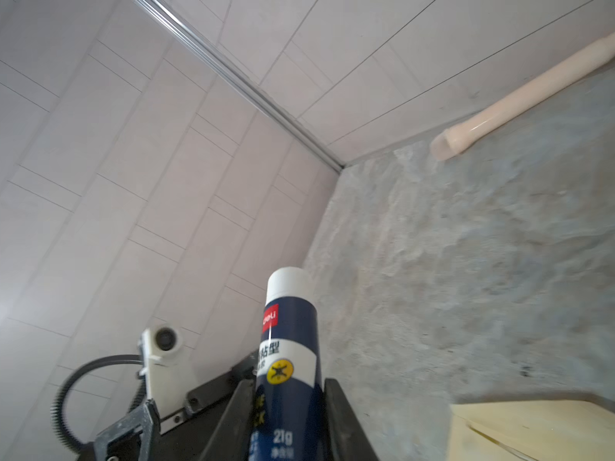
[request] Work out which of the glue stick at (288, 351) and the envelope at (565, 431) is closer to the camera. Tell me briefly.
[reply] The closer one is the glue stick.
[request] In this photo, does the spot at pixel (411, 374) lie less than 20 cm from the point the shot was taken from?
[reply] no
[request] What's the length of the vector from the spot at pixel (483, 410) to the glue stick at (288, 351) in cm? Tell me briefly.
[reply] Looks like 31.9 cm.
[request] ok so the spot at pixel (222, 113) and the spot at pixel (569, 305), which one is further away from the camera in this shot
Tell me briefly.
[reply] The spot at pixel (222, 113) is more distant.
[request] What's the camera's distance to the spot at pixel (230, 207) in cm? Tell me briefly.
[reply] Close to 71.4 cm.
